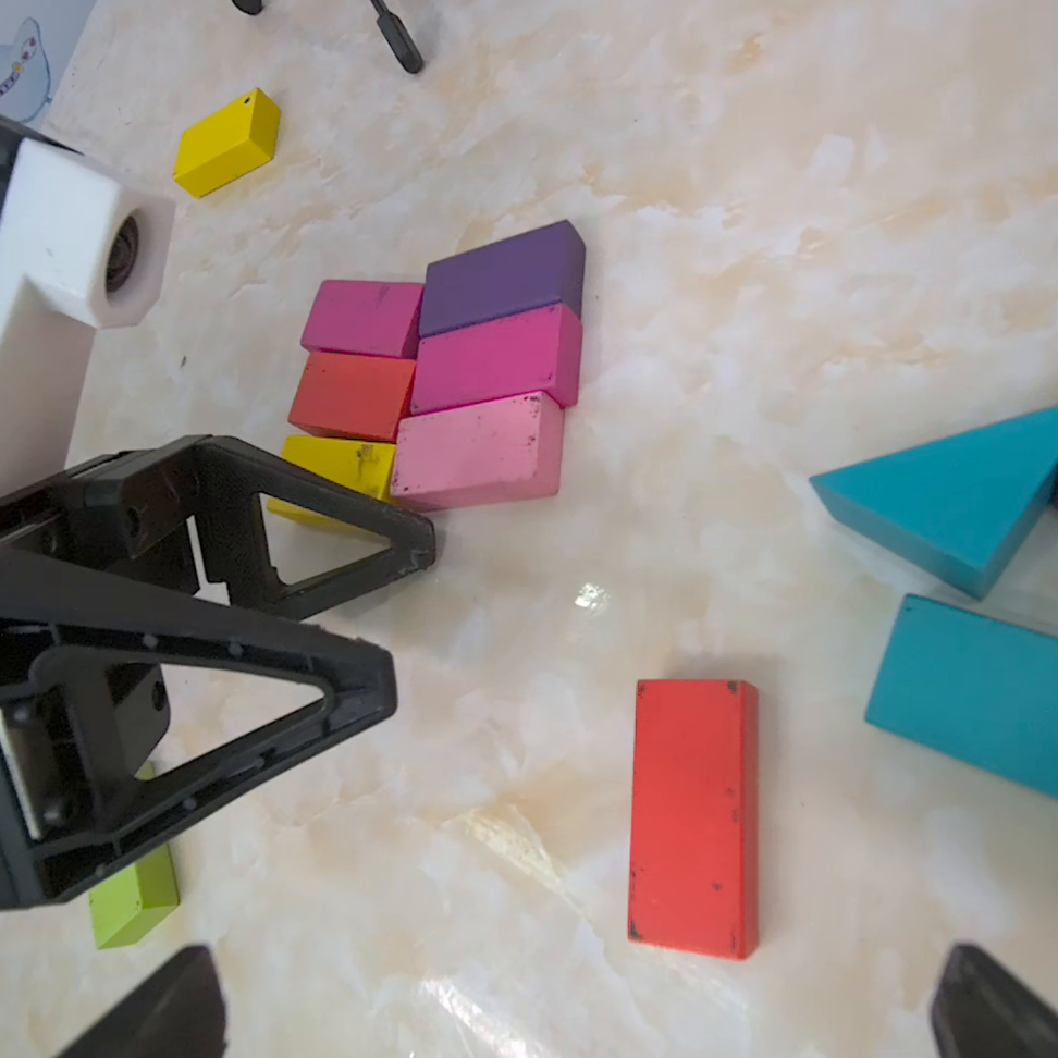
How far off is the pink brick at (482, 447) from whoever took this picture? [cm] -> 24.1 cm.
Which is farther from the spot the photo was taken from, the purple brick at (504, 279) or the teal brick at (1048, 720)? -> The purple brick.
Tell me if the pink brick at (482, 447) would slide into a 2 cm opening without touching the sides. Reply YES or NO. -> NO.
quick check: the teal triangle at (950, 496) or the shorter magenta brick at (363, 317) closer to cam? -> The teal triangle.
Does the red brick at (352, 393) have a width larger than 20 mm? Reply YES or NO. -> YES.
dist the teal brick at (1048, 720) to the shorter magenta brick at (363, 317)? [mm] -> 258 mm.
